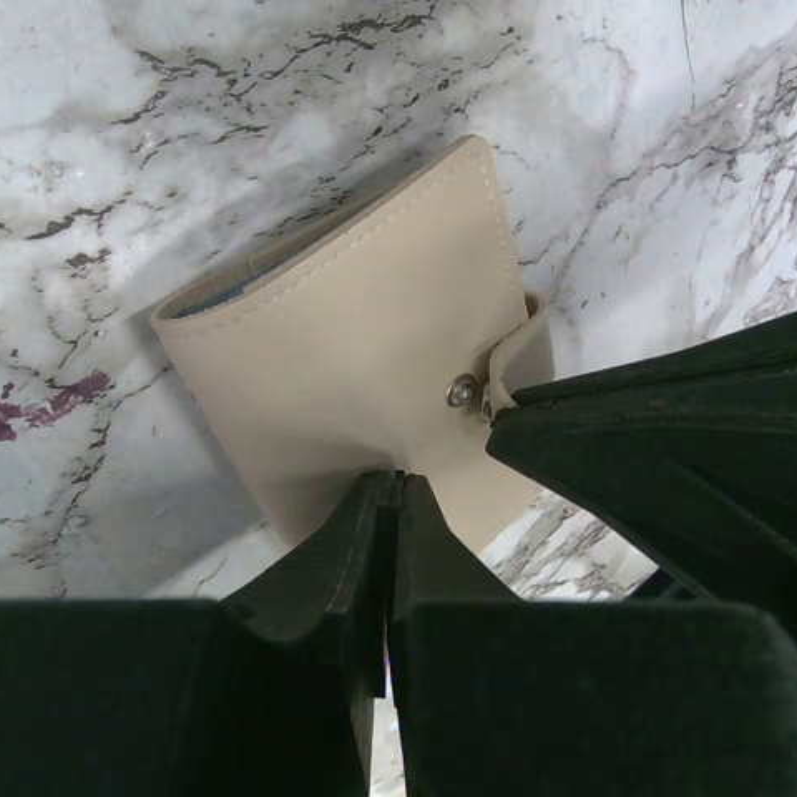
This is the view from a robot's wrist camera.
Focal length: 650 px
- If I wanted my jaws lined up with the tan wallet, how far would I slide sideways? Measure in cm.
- Left by 0.5 centimetres.
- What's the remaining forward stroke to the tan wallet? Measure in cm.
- 0.8 centimetres.
